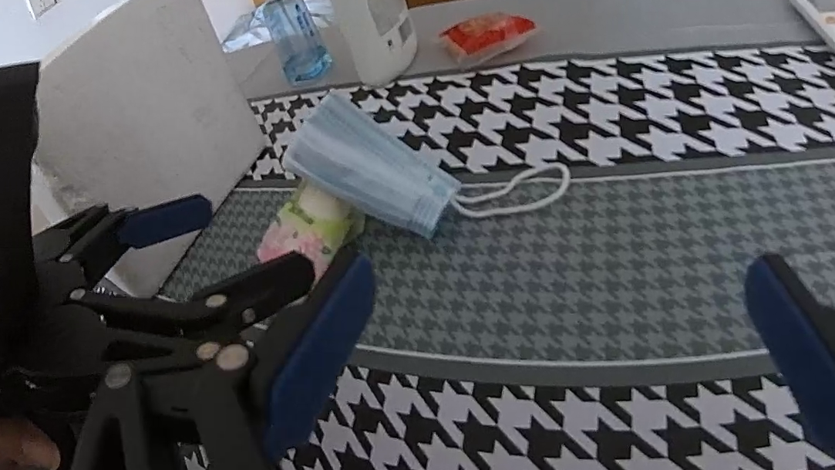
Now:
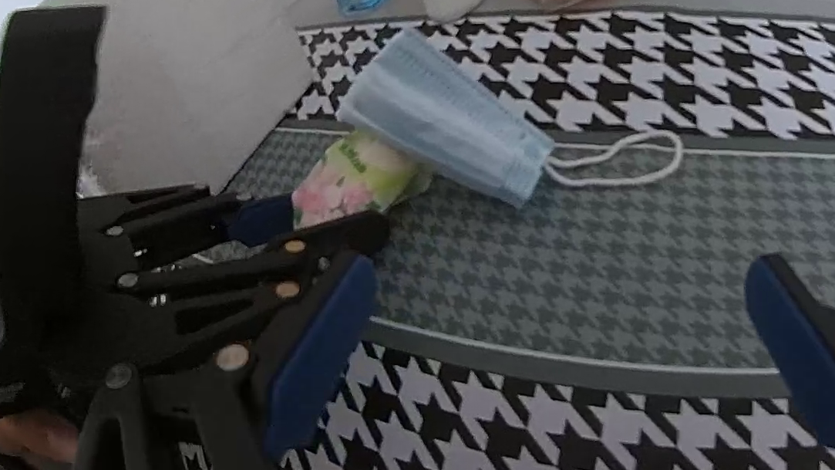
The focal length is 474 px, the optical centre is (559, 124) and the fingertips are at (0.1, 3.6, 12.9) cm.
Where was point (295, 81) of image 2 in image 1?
[250, 147]
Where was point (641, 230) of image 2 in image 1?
[532, 250]
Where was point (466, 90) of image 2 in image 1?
[383, 142]
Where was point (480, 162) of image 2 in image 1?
[393, 200]
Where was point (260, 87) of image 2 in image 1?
[220, 153]
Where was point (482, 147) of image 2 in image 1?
[395, 188]
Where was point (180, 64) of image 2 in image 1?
[150, 133]
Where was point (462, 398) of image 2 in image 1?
[439, 405]
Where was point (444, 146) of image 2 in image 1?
[363, 188]
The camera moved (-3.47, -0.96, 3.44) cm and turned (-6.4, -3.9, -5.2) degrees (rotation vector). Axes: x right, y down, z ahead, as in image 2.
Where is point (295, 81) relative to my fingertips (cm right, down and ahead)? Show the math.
Same point in image 1: (250, 147)
Lens distortion: too large to triangulate
Depth ≈ 28.9 cm
Right of the camera ≈ -18.2 cm
Down from the camera ≈ -3.0 cm
Offset = (right, down, depth) − fingertips = (-18.2, -3.0, 28.9) − (0.1, 3.6, 12.9) = (-18.3, -6.6, 16.0) cm
Would the fingertips close on that exact spot? no
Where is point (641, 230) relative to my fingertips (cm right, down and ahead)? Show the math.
Same point in image 1: (532, 250)
Lens distortion: small
Without the rotation = (532, 250) rotated by (6.4, 3.9, 5.2) degrees = (556, 193)
Parallax in x = 556 − 641 = -85 px
Pixels from centre = 556 − 559 = -3 px
Depth = (focal length × move right − pixels from centre × move ahead) / parallax = (474 × (-3.47) − (-3) × 3.44) / (-85) = (-1644.78 − (-10.32)) / (-85) = -1634.46 / (-85) = 19.2 cm
Right of the camera = (x − centre x) × depth / focal length = (641 − 559) × 19.2 / 474 = 3.3 cm
Down from the camera = (y − centre y) × depth / focal length = (230 − 124) × 19.2 / 474 = 4.3 cm
Offset = (right, down, depth) − fingertips = (3.3, 4.3, 19.2) − (0.1, 3.6, 12.9) = (3.2, 0.7, 6.3) cm
Would the fingertips close on that exact spot? no
